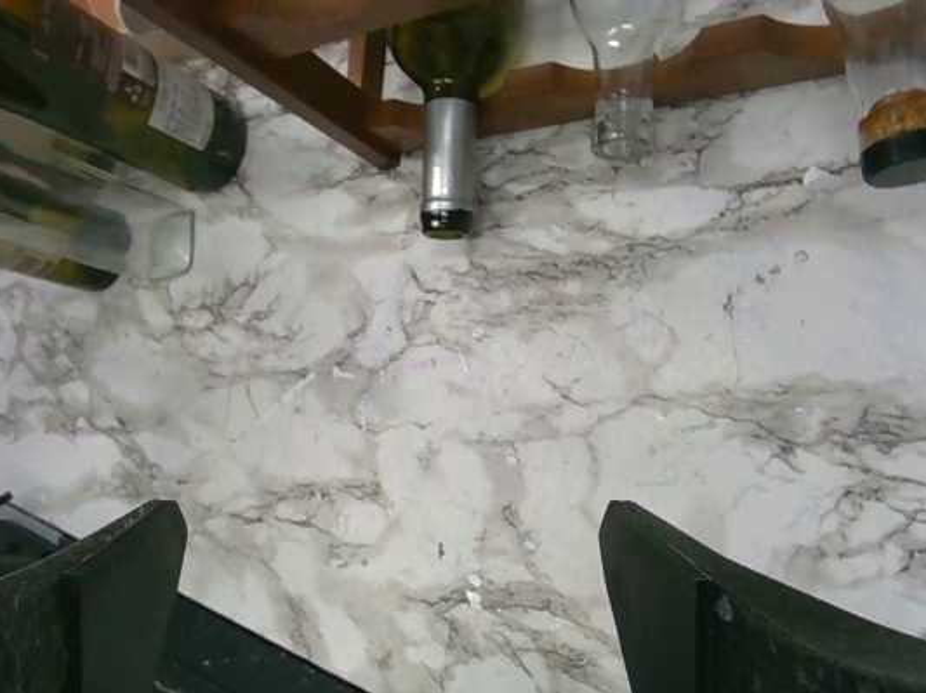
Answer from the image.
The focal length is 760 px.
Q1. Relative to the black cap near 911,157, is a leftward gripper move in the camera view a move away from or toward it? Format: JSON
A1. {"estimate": "away from"}

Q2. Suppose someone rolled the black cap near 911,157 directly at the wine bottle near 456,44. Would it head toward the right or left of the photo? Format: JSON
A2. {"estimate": "left"}

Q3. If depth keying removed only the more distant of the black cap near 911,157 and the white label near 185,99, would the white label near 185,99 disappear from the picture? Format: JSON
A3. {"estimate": "yes"}

